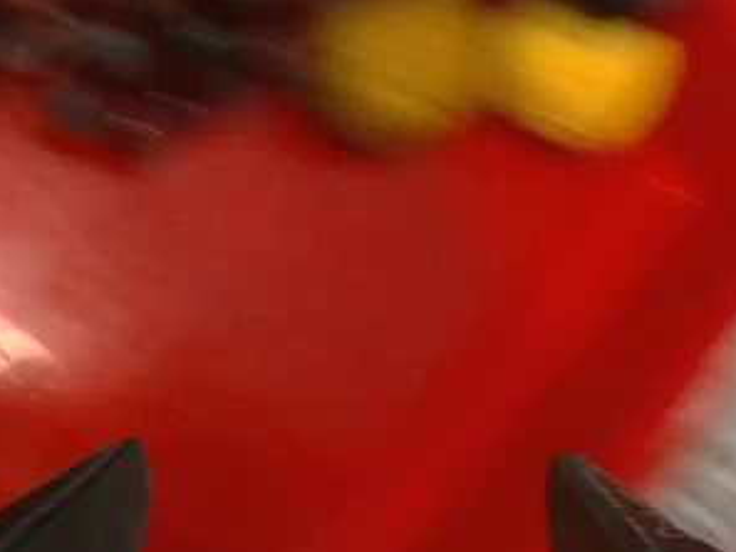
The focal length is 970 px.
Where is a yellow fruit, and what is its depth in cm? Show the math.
Location: (400, 40)
Edge pixels: (317, 67), (480, 58)
Size in pixels = √((480 − 317)² + (67 − 58)²) = 163 px
True size ≈ 5.5 cm
Depth = focal length × true size / size in pixels = 970 × 5.5 / 163 = 32.7 cm
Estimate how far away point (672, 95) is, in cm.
37.5
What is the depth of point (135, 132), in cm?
28.5
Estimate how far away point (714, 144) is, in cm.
38.2
